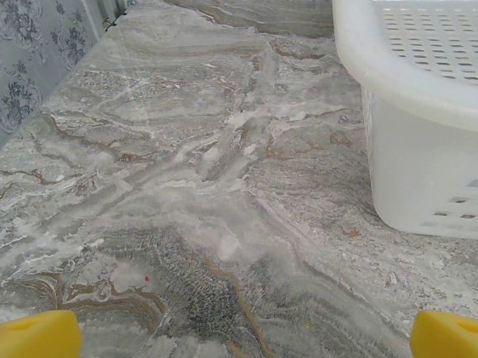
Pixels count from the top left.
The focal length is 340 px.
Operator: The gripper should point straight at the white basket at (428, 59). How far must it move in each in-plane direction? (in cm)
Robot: 14.9 to the right, 6.2 up
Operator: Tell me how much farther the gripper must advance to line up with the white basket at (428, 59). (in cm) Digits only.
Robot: 22.3
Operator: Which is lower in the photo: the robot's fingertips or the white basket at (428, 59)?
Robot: the robot's fingertips
